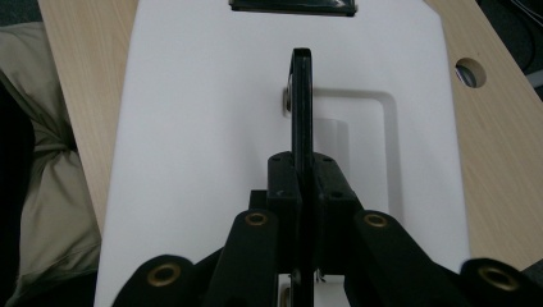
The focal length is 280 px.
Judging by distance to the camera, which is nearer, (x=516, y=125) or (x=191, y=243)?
(x=191, y=243)

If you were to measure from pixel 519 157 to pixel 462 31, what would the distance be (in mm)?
206

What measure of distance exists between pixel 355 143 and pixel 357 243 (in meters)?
0.076

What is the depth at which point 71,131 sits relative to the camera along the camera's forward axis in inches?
17.27

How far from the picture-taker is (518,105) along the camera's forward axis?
0.402 m

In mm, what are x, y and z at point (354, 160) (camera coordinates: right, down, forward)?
(39, 3, 132)

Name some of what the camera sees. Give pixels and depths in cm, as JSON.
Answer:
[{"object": "beige cloth", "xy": [45, 160], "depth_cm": 38.8}]

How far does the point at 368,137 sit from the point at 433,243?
55 millimetres

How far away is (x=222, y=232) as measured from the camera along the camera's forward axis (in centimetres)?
11.7

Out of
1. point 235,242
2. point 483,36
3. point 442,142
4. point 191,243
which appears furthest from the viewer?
point 483,36

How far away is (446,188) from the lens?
129 millimetres

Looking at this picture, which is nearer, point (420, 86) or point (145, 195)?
point (145, 195)

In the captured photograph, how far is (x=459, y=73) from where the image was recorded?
408mm

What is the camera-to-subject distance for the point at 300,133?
88mm

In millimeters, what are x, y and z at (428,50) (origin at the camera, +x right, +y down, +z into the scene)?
(91, -59, 159)

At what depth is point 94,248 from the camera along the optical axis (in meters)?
0.357

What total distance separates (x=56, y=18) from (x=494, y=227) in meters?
0.598

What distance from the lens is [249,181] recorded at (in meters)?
0.124
